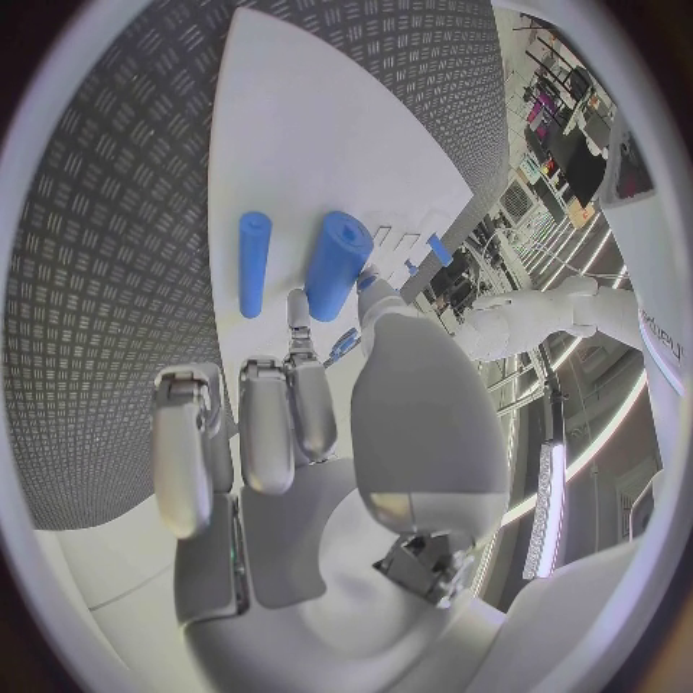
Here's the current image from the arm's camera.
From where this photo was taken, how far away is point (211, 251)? around 7.5 cm
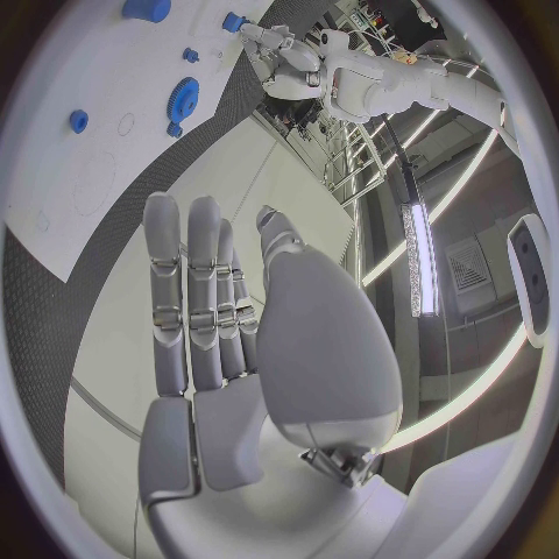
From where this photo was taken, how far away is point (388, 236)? around 171.7 cm
